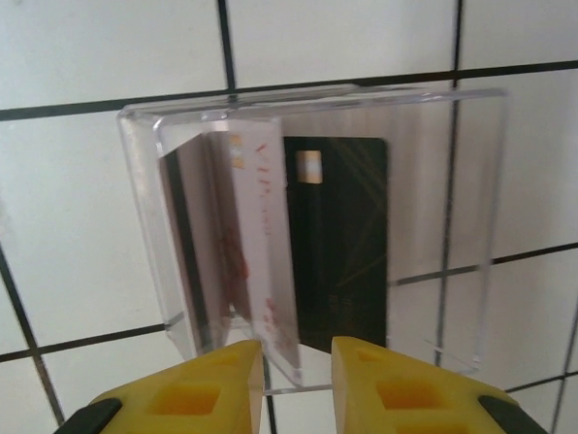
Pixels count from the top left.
point (x=351, y=68) or point (x=246, y=130) nearer to camera
Point (x=246, y=130)
i need the depth for point (x=103, y=162)
(Unit: metres) No need to be exact.
0.15 metres
What's the range from the camera to point (x=452, y=49) in metres? No need to be exact.
0.17 metres
Quick one: depth of point (x=149, y=35) in metres? No need to be exact.
0.14 metres
Which is farther out, point (x=469, y=183) or point (x=196, y=183)?
Point (x=469, y=183)
